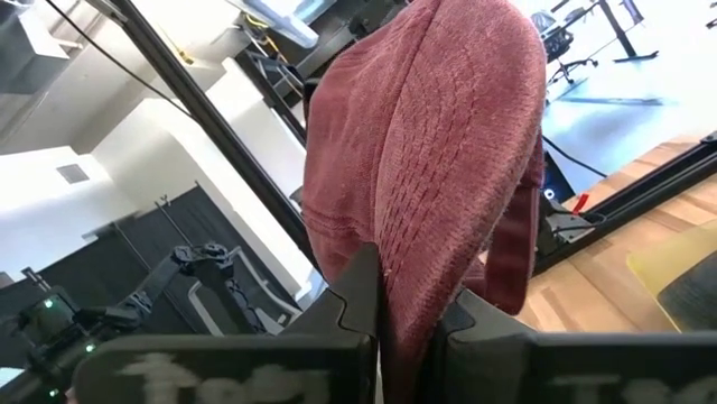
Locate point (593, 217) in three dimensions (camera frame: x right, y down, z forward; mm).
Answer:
(431, 28, 662)

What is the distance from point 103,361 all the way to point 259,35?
4.675 meters

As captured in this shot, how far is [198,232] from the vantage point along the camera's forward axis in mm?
3341

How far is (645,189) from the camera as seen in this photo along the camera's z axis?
643mm

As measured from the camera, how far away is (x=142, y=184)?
11.928ft

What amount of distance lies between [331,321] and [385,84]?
0.247 feet

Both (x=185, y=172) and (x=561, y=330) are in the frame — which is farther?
(x=185, y=172)

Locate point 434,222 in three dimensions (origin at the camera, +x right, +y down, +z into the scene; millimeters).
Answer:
(17, 4, 78)

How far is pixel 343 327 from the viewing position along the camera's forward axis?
0.061 metres

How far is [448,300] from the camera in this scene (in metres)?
0.069

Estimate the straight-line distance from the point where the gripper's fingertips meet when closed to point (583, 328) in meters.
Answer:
0.534

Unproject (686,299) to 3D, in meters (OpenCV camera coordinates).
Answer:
(0.359, 0.106, 0.394)

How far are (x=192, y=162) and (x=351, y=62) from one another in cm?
386.8

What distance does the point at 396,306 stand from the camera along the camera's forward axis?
80 mm

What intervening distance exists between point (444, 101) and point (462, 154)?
0.016 m

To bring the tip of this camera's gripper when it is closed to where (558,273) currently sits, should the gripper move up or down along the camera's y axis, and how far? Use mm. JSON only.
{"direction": "down", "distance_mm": 107}

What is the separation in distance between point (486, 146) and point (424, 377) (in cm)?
4.8

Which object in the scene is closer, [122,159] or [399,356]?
[399,356]

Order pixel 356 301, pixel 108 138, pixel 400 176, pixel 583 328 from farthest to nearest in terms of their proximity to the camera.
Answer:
pixel 108 138 > pixel 583 328 > pixel 400 176 > pixel 356 301

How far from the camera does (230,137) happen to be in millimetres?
678

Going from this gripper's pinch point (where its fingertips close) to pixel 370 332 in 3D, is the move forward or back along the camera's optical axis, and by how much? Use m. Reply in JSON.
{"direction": "back", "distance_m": 0.050}

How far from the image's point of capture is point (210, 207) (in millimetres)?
3556

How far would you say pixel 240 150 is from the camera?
2.232 feet

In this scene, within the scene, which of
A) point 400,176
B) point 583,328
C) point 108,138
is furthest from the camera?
point 108,138

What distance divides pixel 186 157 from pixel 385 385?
3962 millimetres

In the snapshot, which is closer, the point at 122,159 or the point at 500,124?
the point at 500,124

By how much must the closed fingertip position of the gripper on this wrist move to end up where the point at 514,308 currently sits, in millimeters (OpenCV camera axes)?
(47, 20, 23)
